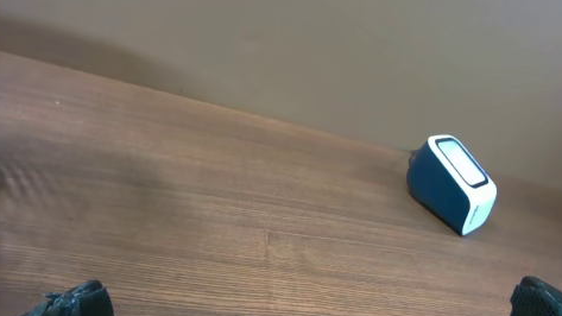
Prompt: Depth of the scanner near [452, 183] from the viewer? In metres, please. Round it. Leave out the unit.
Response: 0.48

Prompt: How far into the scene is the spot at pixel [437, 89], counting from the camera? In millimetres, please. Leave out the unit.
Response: 624

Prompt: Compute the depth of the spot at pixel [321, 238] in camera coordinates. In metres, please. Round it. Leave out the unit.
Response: 0.40

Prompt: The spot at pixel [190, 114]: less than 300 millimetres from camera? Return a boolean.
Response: false

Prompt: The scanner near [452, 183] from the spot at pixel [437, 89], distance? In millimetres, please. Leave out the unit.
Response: 209

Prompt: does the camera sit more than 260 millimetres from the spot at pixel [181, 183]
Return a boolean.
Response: true

